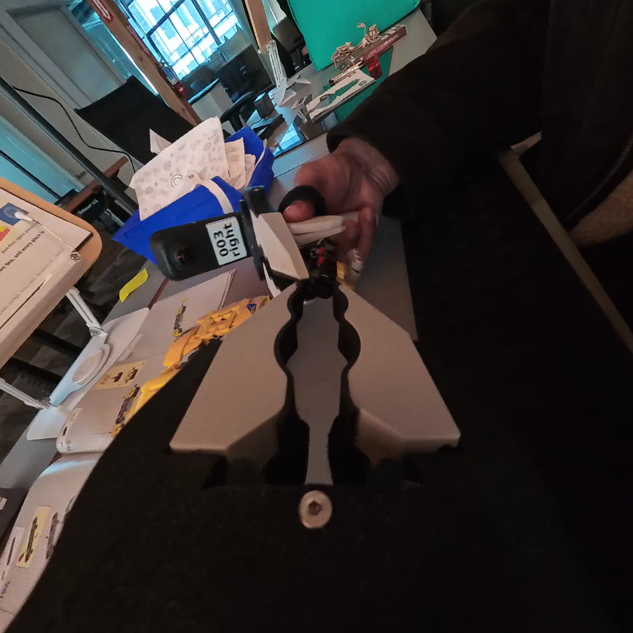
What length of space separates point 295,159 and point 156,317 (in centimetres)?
43.7

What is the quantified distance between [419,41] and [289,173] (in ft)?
1.706

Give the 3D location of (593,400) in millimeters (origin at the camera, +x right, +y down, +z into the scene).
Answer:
(130, 39, 130)

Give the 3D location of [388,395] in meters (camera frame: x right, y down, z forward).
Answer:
(0.019, 0.021, 0.076)

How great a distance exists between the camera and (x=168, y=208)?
487mm

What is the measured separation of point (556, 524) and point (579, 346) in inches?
5.24

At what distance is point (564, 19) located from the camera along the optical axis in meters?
0.192

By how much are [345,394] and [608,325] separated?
0.156 meters

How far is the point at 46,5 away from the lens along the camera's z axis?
370.4 centimetres

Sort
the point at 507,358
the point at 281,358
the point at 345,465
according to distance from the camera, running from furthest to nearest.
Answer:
the point at 345,465, the point at 507,358, the point at 281,358

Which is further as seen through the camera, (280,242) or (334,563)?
(280,242)

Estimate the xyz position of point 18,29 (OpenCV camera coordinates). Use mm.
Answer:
(-3498, -3386, 3356)

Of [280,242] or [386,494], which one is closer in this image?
[386,494]

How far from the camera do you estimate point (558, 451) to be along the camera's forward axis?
0.128m

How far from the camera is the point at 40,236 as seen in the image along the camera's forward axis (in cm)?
40.5

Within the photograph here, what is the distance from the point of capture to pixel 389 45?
2.636 feet

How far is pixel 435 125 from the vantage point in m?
0.240

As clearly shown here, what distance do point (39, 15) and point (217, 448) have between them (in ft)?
20.894

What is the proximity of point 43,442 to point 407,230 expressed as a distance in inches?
22.62

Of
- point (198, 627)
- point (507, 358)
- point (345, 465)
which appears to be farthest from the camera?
point (345, 465)

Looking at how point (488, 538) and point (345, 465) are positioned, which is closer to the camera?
point (488, 538)

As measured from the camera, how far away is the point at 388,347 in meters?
0.092

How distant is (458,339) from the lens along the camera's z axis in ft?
0.607
